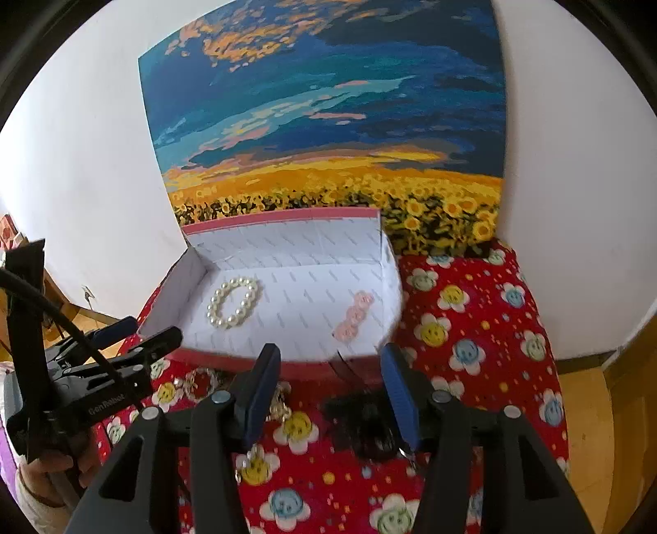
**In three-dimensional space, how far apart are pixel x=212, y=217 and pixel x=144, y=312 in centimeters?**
19.2

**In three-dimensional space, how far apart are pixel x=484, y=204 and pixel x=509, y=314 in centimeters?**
13.8

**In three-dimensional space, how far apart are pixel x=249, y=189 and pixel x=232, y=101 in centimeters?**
12.7

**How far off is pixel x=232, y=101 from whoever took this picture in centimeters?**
23.5

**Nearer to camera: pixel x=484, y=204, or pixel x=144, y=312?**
pixel x=484, y=204

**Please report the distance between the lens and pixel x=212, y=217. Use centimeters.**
35.4

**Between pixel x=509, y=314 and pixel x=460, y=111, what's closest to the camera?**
pixel x=460, y=111

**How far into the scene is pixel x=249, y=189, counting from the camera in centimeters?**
31.4

